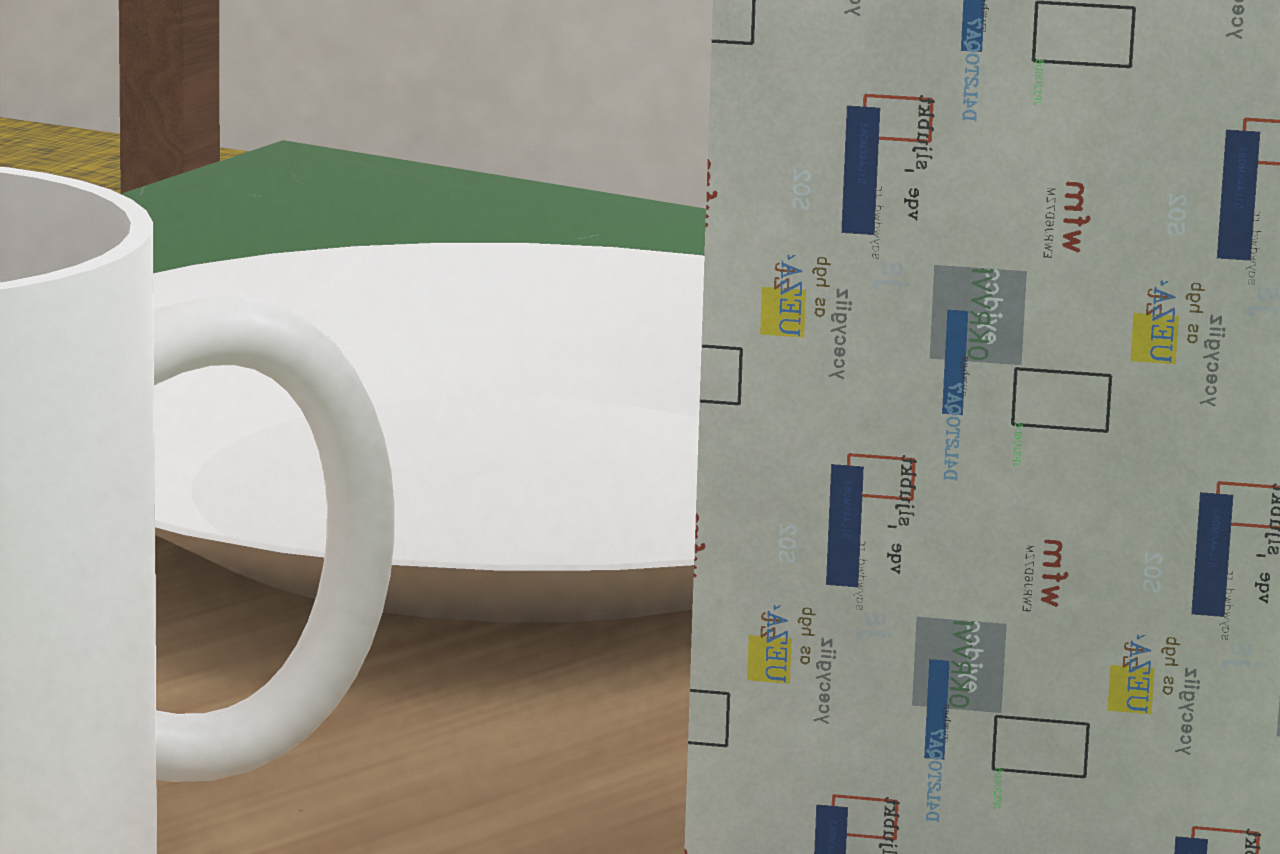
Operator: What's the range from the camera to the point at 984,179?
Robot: 56 centimeters.
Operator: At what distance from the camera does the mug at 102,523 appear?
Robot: 56 centimeters.
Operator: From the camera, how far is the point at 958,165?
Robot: 56 centimeters.
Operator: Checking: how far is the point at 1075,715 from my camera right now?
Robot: 58 centimeters.
